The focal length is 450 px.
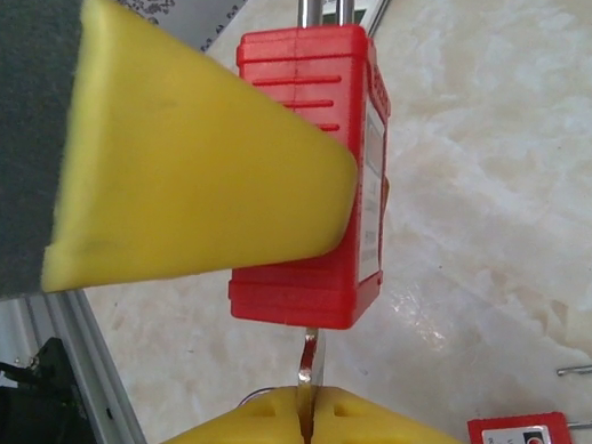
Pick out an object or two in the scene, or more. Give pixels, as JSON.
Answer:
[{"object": "key", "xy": [311, 366]}]

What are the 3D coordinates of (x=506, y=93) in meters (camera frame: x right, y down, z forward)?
(0.147, -0.090, 0.315)

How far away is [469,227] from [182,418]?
0.263 m

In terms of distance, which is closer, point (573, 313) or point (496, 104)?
point (573, 313)

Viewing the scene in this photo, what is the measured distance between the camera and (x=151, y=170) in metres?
0.052

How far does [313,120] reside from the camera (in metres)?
0.066

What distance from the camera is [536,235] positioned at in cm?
26.4

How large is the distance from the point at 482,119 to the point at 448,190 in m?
0.058

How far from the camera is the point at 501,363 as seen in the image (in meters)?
0.245

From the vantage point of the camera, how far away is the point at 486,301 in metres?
0.264

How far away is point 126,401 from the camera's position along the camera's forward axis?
1.347 ft

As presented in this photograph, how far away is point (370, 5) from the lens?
16.32 inches

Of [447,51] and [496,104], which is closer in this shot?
[496,104]

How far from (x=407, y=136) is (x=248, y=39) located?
0.296 m

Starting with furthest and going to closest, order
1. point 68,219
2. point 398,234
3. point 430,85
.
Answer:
1. point 430,85
2. point 398,234
3. point 68,219

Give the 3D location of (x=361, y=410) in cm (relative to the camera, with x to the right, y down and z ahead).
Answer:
(1.2, 3.3, 7.8)

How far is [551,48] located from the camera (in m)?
0.311

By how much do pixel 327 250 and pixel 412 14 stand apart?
398 mm
